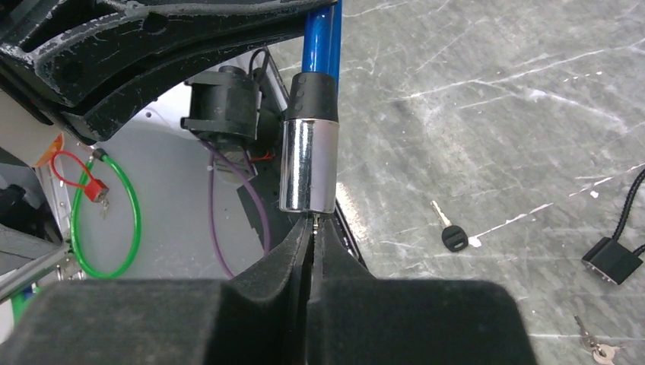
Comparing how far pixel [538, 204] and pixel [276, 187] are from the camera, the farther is pixel [276, 187].
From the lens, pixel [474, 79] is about 390 mm away.
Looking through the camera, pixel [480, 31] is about 393 mm away.
